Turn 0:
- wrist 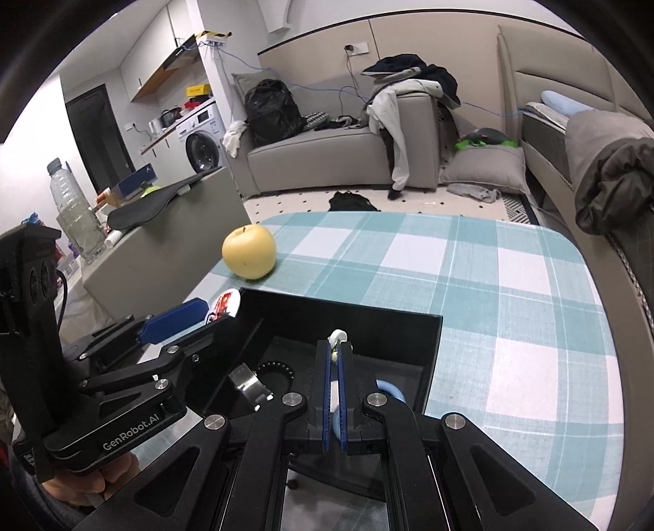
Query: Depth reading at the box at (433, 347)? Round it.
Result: 14 cm.
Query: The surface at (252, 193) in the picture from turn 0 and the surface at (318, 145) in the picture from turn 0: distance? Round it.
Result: 68 cm.
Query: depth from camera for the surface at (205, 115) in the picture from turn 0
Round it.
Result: 150 cm.
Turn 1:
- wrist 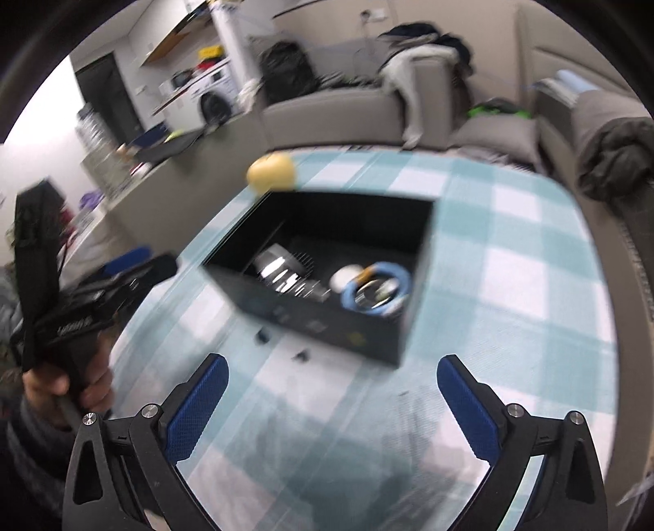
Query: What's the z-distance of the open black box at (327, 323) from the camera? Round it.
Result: 17 cm.
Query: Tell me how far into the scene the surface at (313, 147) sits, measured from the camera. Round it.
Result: 145 cm.
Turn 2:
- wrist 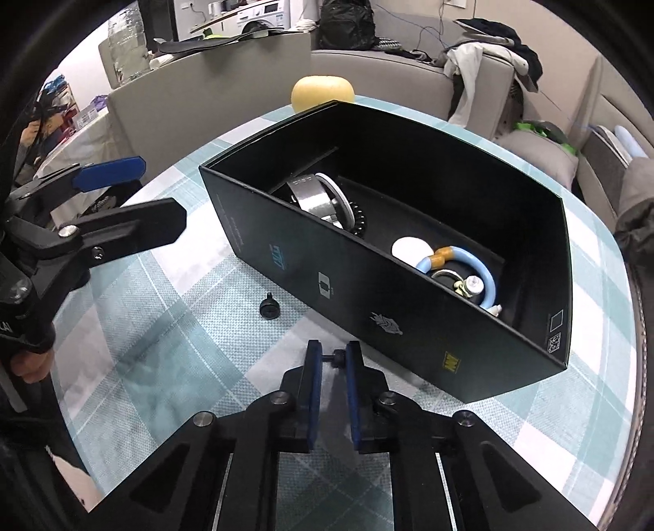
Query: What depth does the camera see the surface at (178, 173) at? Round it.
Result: 23 cm.
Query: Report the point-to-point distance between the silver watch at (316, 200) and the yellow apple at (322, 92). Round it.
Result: 18 cm.
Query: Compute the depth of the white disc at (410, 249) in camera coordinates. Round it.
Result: 16 cm.
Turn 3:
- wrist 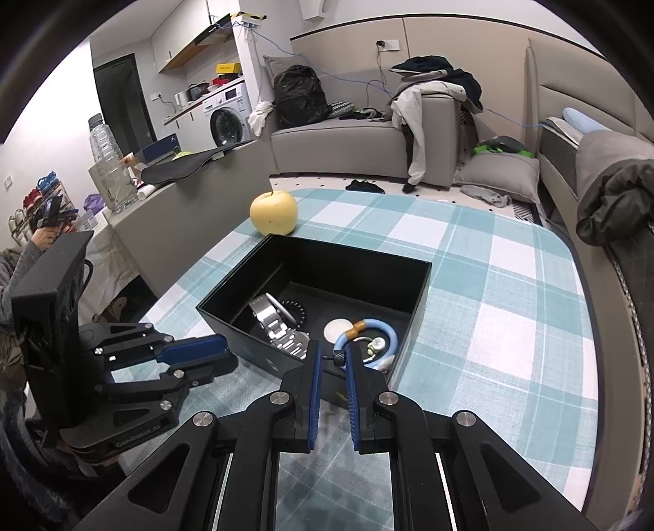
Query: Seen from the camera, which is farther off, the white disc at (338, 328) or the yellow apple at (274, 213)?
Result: The yellow apple.
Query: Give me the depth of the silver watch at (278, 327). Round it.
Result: 23 cm.
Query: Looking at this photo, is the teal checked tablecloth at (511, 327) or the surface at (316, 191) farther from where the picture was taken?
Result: The surface at (316, 191).
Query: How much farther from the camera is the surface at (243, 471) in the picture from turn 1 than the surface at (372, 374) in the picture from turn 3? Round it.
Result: 5 cm.
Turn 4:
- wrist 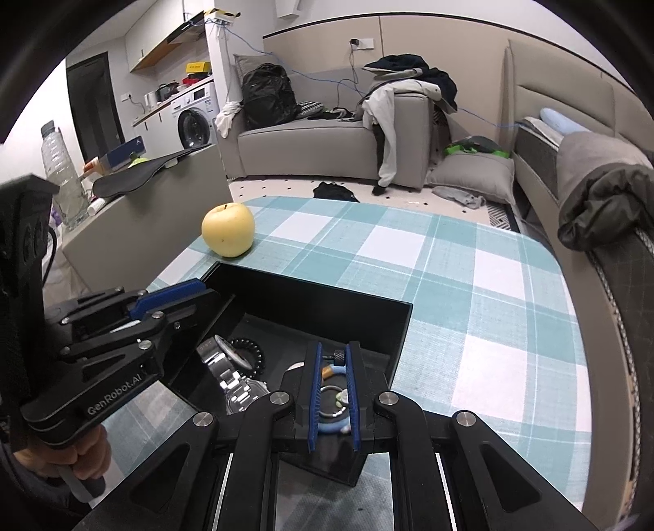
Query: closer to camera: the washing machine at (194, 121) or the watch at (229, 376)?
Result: The watch.
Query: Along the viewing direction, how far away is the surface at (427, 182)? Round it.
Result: 121 cm.
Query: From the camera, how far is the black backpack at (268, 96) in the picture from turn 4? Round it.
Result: 117 cm.
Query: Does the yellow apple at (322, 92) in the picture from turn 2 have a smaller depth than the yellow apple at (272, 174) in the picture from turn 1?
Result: Yes.
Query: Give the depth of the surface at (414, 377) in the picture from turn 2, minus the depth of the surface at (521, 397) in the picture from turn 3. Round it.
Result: -4 cm.
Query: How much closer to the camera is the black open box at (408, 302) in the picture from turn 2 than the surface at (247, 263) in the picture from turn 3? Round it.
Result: 16 cm.
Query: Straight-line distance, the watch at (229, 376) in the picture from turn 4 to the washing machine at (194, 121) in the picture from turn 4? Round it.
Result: 228 cm.
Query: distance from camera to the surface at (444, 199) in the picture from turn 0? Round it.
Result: 109 cm.
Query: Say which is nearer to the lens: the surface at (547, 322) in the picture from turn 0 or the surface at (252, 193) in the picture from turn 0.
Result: The surface at (547, 322) in the picture from turn 0.
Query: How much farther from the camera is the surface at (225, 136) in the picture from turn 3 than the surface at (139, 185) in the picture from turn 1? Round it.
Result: 158 cm.
